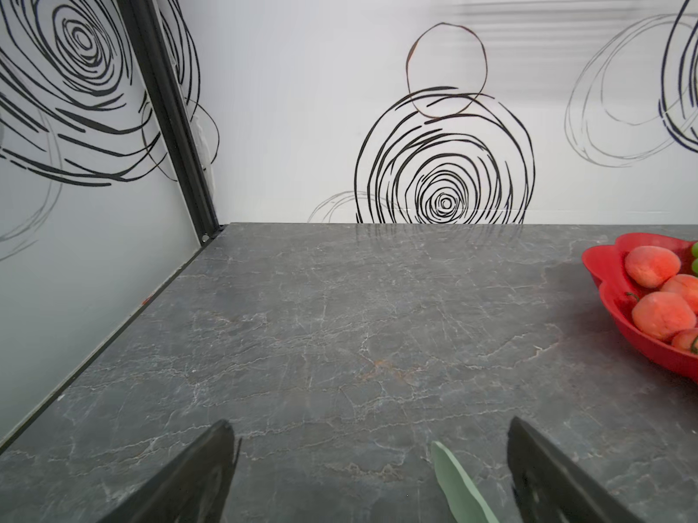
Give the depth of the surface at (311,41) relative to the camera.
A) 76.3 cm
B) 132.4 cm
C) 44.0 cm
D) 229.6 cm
C
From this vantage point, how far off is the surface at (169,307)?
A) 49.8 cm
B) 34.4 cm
B
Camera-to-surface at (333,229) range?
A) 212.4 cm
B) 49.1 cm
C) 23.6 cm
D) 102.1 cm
B
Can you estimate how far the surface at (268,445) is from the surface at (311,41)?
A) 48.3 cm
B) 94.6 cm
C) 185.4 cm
A
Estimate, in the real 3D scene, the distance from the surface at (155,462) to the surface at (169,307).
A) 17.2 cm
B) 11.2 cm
A
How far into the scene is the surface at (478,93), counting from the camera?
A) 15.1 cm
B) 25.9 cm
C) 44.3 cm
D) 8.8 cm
C
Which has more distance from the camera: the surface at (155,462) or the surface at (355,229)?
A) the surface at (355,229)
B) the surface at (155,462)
A
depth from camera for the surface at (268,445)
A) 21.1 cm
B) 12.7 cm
A
